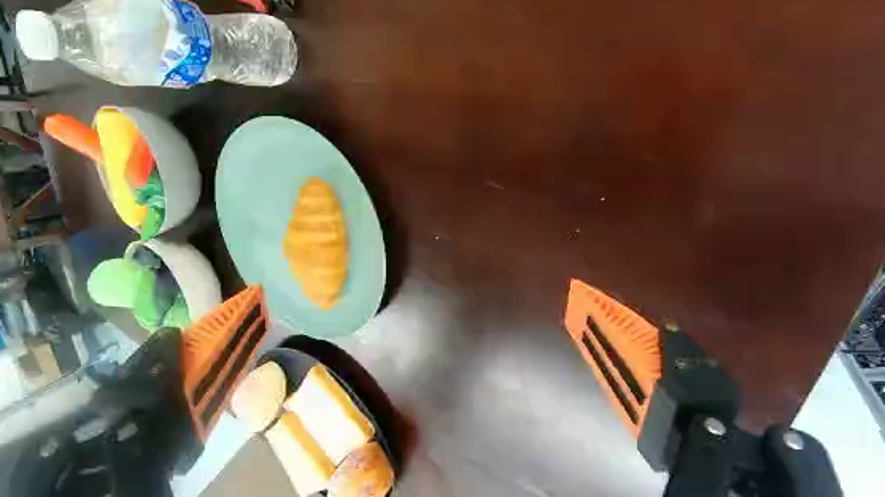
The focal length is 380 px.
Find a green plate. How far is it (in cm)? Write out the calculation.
Position in the image: (272, 153)
Endpoints: (248, 123), (352, 330)
Apparent span = sqrt((352 - 248)^2 + (330 - 123)^2) = 232 px
Real span: about 24.5 cm
Distance = focal length * real span / apparent span = 380 * 24.5 / 232 = 40.1 cm
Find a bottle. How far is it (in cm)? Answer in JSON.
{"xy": [132, 35], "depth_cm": 24.2}
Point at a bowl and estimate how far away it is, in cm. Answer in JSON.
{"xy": [177, 169], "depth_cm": 44.5}
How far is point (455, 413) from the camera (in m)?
0.389
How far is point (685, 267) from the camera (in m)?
0.245
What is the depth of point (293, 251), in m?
0.377
